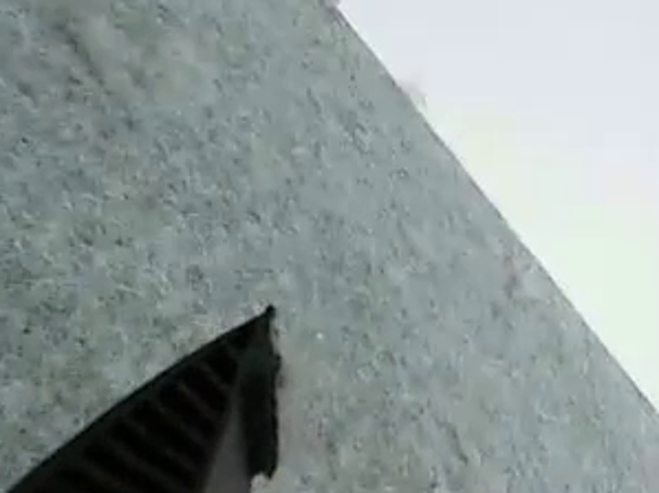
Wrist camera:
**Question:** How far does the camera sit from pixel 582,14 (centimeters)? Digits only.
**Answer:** 42.7

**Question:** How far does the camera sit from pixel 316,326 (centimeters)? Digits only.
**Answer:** 32.6

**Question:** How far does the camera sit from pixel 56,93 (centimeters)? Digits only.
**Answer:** 28.1

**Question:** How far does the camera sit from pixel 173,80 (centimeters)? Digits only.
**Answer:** 32.8

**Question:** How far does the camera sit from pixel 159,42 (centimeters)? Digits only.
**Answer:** 33.2

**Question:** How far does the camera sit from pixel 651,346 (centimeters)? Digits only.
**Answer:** 50.7

